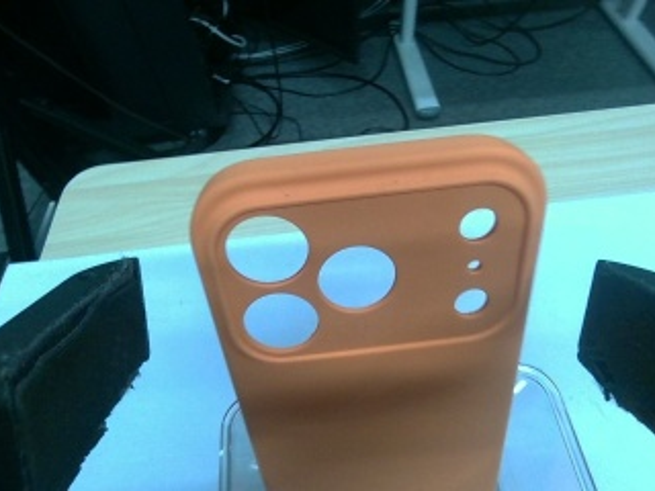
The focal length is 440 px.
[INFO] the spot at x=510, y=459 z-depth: 18.6 cm
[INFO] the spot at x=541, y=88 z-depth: 132.9 cm
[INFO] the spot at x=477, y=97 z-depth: 132.1 cm
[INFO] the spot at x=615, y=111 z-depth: 32.9 cm
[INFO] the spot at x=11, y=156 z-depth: 91.8 cm
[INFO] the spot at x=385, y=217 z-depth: 8.7 cm
